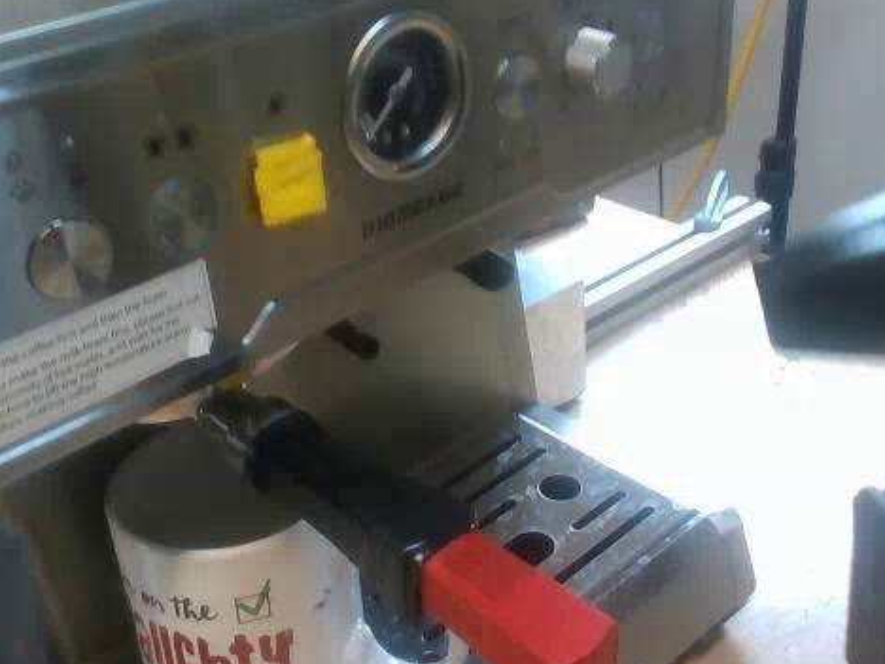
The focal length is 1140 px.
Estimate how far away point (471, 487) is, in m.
0.51
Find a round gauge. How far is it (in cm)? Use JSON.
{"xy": [407, 95], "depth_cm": 31.8}
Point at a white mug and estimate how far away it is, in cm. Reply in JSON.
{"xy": [229, 632], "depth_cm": 36.8}
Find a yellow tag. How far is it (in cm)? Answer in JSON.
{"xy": [288, 178], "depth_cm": 29.3}
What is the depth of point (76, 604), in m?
0.43
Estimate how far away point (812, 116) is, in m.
1.43
